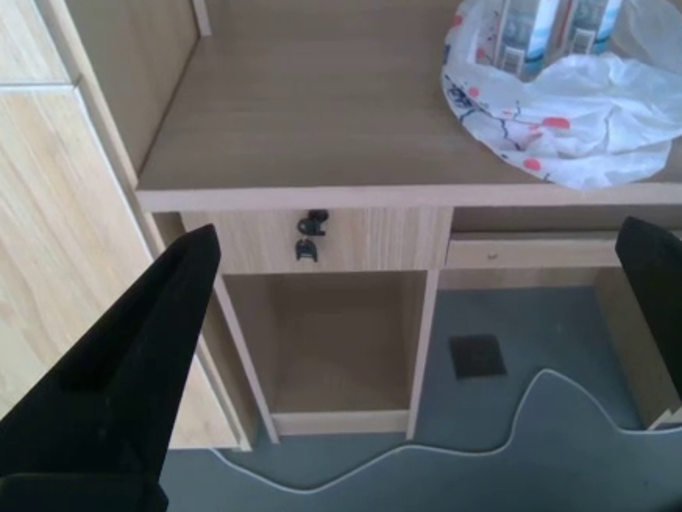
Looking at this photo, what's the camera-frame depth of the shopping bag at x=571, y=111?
Approx. 468 mm
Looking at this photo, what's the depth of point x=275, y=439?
Approx. 998 mm
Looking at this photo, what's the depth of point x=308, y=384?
Approx. 969 mm
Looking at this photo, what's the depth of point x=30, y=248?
Approx. 564 mm
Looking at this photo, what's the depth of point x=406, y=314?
Approx. 920 mm
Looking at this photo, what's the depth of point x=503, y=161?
Approx. 521 mm
